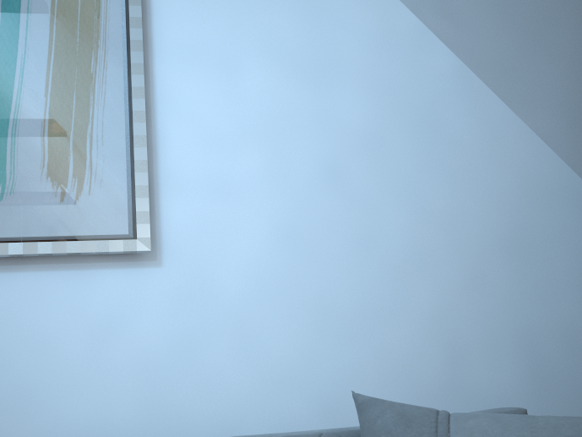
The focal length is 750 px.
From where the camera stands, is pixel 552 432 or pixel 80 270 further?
pixel 80 270

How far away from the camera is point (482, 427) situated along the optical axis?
1.20m

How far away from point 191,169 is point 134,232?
0.83 ft

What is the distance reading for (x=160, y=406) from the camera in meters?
1.89

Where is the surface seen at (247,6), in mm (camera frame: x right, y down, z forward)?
(-131, -639, 2263)

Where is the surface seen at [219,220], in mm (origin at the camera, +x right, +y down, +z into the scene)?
(-198, 5, 2058)

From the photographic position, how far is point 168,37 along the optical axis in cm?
217

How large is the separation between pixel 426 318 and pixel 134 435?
33.7 inches

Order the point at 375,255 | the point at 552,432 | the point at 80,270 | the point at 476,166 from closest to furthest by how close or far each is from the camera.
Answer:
the point at 552,432 → the point at 80,270 → the point at 375,255 → the point at 476,166

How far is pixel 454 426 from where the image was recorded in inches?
47.5

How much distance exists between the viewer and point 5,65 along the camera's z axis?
2003 millimetres

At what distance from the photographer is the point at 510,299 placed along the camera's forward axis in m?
2.19

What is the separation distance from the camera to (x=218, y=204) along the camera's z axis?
207 cm

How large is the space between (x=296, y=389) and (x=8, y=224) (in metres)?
0.87

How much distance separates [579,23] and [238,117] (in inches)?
36.6

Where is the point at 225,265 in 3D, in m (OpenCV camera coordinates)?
(-0.18, 0.13, 2.03)

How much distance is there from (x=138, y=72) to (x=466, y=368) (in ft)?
4.05

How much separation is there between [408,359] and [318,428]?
1.04 ft

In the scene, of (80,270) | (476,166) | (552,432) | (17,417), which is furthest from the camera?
(476,166)

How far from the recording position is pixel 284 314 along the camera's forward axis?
203 centimetres

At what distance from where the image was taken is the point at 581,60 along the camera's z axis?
6.72ft

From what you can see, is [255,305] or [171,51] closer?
[255,305]

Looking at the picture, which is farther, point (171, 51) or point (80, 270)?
point (171, 51)
